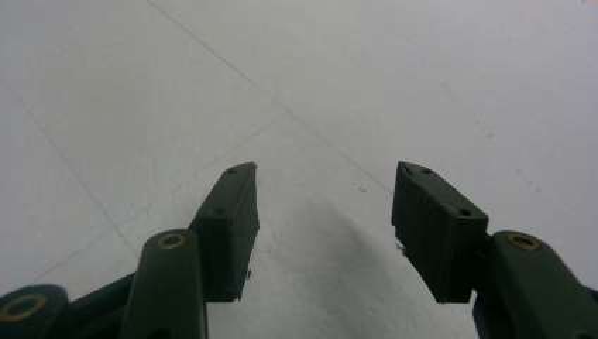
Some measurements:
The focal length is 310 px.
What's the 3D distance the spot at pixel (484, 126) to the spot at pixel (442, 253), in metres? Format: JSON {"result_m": 0.128}
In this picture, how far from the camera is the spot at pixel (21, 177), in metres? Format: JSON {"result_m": 0.123}
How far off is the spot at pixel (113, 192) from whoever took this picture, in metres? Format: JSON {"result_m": 0.124}
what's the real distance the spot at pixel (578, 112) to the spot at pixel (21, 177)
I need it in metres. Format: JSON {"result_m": 0.290}
